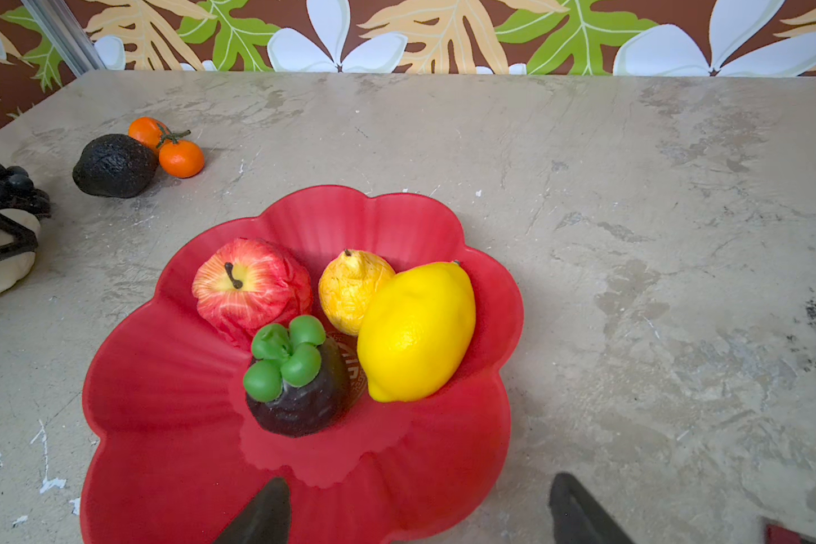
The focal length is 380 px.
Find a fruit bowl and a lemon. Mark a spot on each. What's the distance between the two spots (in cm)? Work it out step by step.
Fruit bowl: at (393, 474), depth ≈ 20.8 cm
Lemon: at (415, 333), depth ≈ 20.3 cm
Offset in the image plane ≈ 7.4 cm
Depth offset = 20.8 - 20.3 = 0.5 cm
Straight-line distance = sqrt(offset in the image plane^2 + depth offset^2) = sqrt(7.4^2 + 0.5^2) = 7.4 cm
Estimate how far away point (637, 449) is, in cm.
21.6
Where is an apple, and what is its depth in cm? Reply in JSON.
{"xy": [250, 284], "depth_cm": 23.1}
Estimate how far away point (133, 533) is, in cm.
17.7
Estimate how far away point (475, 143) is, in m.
0.409
